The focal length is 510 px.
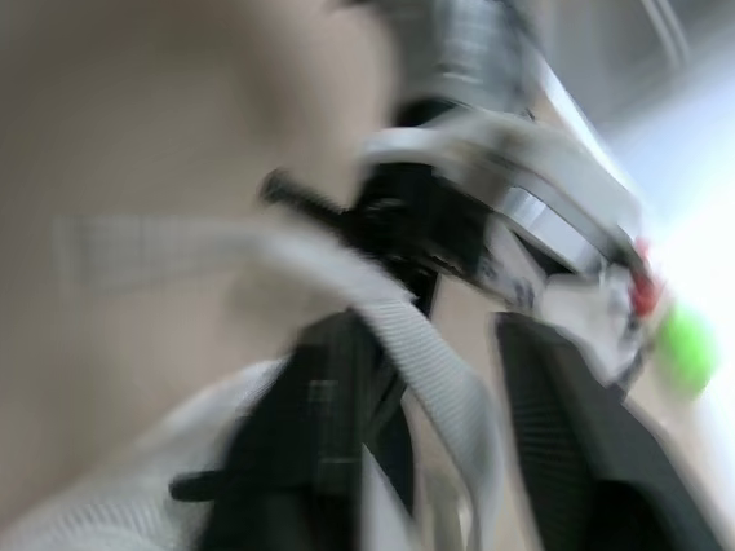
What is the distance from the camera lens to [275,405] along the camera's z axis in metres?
0.069

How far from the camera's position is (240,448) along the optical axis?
0.214 ft

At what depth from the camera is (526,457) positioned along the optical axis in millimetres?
74

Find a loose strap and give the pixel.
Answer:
(434, 374)

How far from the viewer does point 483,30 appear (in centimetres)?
18.4

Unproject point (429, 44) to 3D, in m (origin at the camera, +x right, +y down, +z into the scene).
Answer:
(0.023, -0.085, 0.186)

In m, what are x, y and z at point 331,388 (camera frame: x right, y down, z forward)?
(-0.005, 0.016, 0.071)

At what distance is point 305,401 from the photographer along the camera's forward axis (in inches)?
2.72

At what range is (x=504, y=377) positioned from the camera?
8.8cm

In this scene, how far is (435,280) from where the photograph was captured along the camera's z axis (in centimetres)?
15.2

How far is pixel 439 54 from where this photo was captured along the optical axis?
0.183 metres
